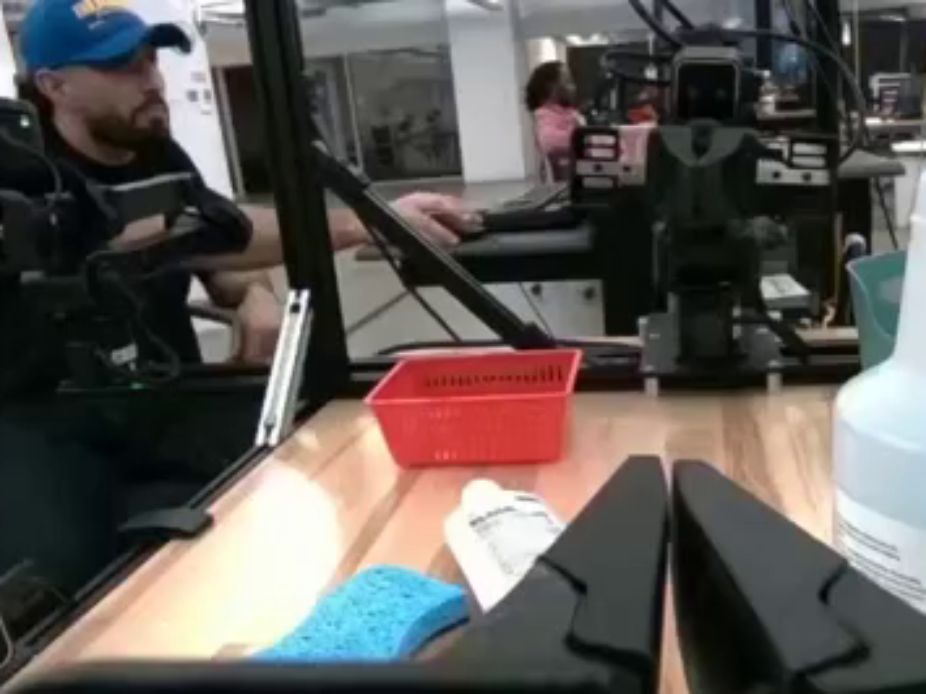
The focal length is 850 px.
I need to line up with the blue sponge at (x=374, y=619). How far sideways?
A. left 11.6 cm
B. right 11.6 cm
A. left 11.6 cm
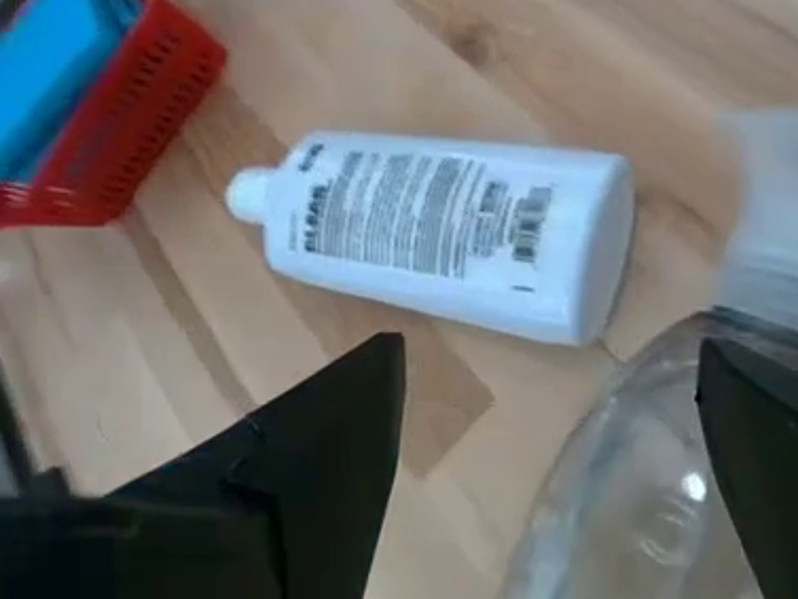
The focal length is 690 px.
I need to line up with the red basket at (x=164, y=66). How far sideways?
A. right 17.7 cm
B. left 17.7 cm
B. left 17.7 cm
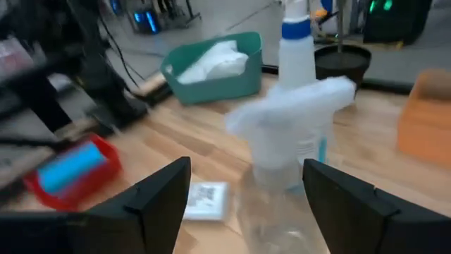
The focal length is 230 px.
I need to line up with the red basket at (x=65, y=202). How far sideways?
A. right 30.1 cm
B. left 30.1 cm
B. left 30.1 cm
